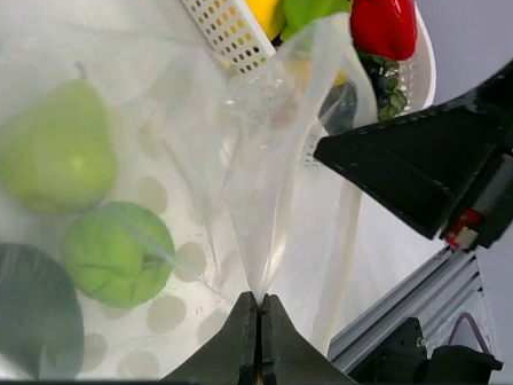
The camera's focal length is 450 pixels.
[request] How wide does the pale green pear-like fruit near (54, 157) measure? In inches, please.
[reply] 3.5
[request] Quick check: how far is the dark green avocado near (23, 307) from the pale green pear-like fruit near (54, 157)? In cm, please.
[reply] 10.8
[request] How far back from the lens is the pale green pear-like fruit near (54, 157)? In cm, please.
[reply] 31.7
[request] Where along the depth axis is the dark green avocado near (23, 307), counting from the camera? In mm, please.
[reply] 307
